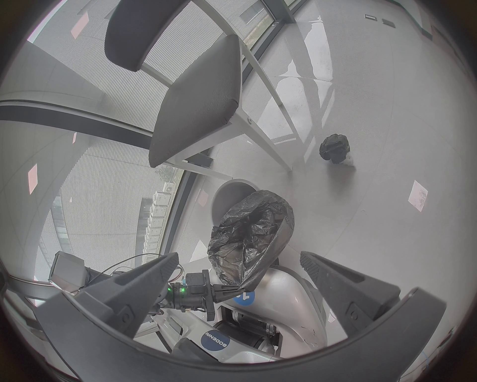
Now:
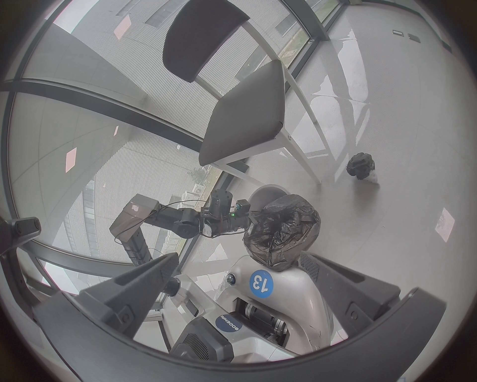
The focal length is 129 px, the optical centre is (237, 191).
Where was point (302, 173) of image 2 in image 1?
[271, 161]
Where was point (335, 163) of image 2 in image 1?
[303, 146]
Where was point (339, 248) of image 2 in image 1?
[318, 236]
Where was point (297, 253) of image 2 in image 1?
[274, 254]
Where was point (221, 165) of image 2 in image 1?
[177, 162]
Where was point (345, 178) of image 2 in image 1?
[318, 162]
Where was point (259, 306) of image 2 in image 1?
[244, 313]
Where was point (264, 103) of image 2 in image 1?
[215, 80]
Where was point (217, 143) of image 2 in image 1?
[165, 137]
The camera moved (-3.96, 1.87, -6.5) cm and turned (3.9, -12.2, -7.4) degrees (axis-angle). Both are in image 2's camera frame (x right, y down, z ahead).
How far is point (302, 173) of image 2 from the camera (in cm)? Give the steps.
Same point in image 1: (271, 161)
Lens distortion: too large to triangulate
Depth ≈ 61.9 cm
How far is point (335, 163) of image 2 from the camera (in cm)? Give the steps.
Same point in image 1: (303, 146)
Lens distortion: too large to triangulate
Depth ≈ 50.6 cm
